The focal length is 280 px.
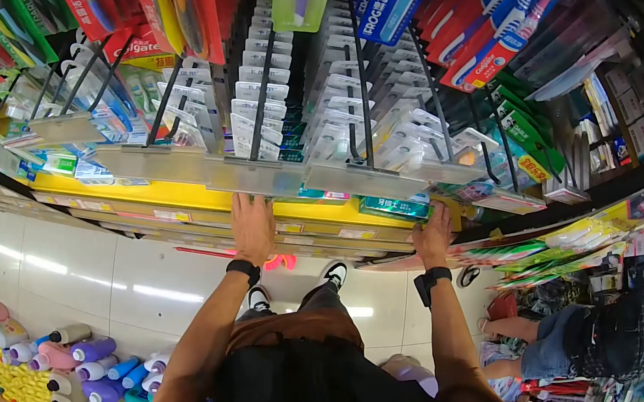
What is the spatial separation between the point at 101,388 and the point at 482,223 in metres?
1.58

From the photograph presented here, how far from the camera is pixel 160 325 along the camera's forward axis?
3.570 ft

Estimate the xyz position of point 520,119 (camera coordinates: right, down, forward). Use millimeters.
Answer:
(302, -121, 334)

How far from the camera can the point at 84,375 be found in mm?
675

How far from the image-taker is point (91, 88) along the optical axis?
290 millimetres

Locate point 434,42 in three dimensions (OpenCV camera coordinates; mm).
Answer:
(122, -163, 244)

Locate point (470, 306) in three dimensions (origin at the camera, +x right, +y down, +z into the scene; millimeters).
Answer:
(912, 614, 1440)

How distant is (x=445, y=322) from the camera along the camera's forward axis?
0.42 m

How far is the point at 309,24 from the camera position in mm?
207

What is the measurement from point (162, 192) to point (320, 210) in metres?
0.34

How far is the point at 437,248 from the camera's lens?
52.8 centimetres

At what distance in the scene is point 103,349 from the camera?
2.850ft

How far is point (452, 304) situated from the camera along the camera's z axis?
17.45 inches

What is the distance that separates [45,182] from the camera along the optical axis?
1.479ft
